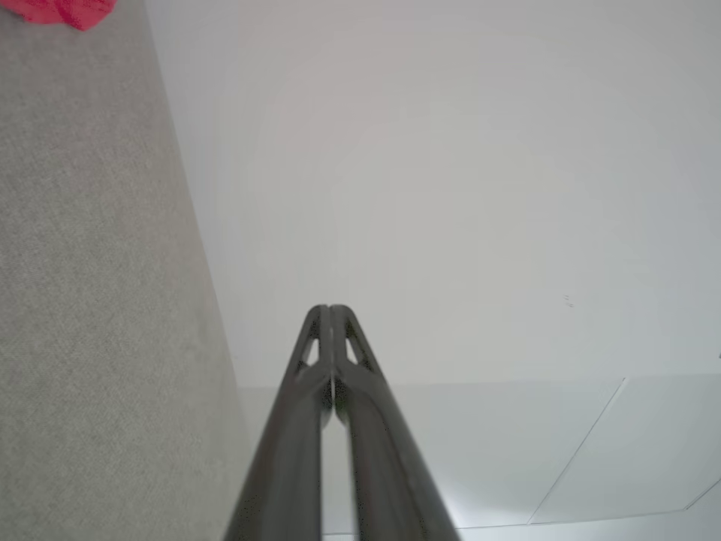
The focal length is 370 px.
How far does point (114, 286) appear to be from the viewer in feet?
0.704

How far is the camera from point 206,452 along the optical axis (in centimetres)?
37.3

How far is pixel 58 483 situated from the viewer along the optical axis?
0.172m

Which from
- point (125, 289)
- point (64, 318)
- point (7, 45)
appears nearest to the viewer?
point (7, 45)

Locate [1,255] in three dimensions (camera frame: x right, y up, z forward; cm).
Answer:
(-15.0, 0.6, 13.8)

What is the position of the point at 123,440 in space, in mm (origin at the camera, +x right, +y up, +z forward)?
(-153, -110, 225)

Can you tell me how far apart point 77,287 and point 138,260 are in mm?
62

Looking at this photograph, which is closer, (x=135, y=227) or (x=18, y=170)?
(x=18, y=170)

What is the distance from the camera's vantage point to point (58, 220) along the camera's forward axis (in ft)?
0.554

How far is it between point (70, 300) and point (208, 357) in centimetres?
22.3

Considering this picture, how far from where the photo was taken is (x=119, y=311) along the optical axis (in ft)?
0.724

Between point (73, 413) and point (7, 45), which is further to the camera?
point (73, 413)

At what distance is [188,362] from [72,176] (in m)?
0.201

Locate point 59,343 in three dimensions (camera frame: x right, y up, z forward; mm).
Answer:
(-151, -37, 171)

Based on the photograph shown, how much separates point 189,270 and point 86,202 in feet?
0.496

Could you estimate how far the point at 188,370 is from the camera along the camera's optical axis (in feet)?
1.075

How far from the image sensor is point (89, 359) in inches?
7.58

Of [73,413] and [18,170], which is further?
[73,413]

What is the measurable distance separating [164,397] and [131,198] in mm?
156

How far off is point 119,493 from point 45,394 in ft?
0.334

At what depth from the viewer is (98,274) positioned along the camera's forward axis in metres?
0.200

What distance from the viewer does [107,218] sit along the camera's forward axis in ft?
0.680

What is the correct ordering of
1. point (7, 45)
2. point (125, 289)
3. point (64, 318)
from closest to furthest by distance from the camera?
1. point (7, 45)
2. point (64, 318)
3. point (125, 289)
